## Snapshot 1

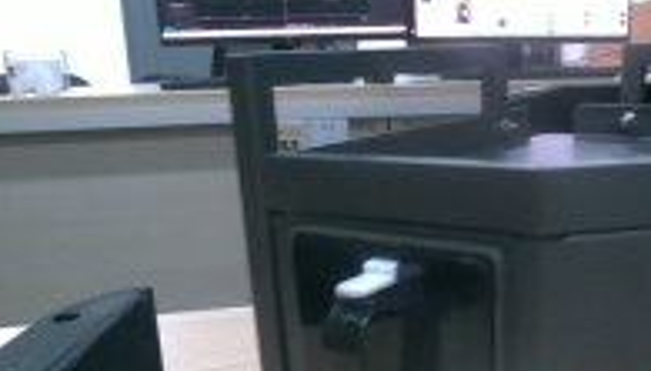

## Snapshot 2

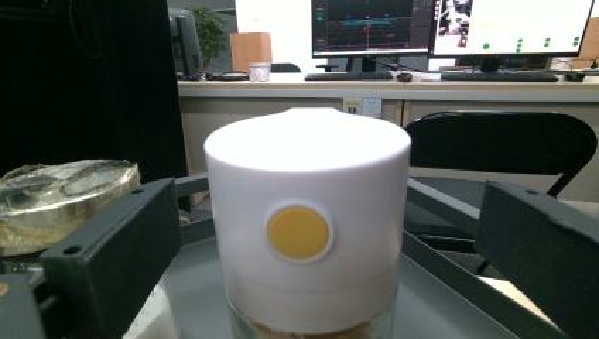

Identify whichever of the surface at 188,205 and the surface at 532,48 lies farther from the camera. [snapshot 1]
the surface at 532,48

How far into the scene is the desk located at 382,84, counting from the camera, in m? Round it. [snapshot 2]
1.4 m

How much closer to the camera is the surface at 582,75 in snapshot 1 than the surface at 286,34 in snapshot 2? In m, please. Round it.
2.1 m

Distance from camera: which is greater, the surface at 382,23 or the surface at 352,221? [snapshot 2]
the surface at 382,23

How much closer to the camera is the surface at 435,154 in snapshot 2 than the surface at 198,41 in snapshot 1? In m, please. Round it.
1.1 m

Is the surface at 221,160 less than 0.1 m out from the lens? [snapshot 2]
yes

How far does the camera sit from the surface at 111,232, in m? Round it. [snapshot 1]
1.6 m

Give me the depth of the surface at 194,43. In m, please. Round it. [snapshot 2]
1.9 m

